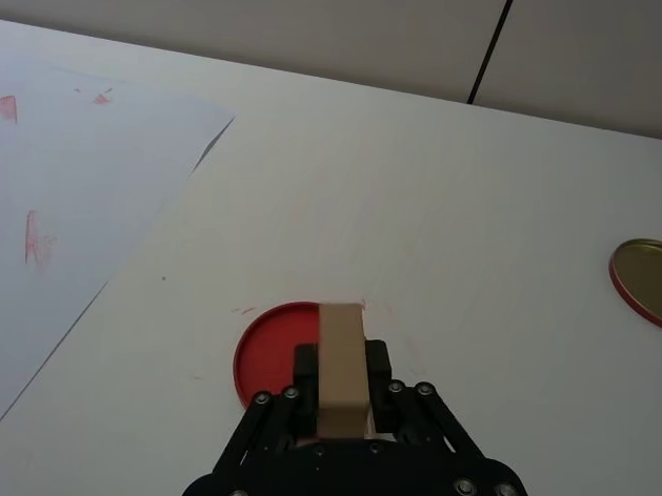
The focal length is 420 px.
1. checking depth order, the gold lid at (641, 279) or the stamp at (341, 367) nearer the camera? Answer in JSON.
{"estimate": "stamp"}
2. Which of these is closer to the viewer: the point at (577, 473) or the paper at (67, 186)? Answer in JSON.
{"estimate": "point at (577, 473)"}
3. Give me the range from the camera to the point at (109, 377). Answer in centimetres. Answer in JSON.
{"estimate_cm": 18.9}
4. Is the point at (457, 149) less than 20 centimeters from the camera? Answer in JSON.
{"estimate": false}
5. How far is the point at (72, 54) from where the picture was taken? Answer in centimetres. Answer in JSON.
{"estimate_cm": 33.6}
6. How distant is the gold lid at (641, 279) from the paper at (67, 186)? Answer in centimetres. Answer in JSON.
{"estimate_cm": 35.1}
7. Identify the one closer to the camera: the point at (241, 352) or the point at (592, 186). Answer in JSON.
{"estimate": "point at (241, 352)"}
